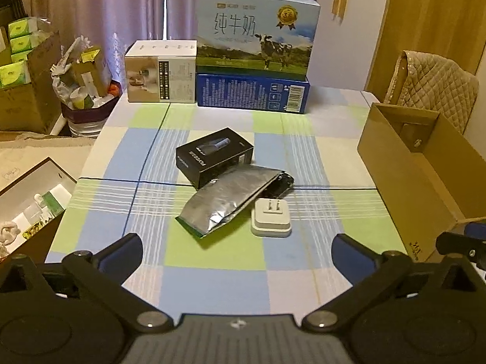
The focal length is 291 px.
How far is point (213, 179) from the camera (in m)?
0.52
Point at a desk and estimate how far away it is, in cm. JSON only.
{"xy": [215, 281], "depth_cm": 38.4}
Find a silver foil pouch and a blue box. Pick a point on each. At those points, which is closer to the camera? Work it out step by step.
Silver foil pouch: at (227, 202), depth ≈ 44.5 cm
Blue box: at (252, 94), depth ≈ 71.4 cm
Depths: 44.5 < 71.4
Answer: silver foil pouch
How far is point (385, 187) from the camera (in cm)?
52.2
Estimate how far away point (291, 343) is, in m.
0.05
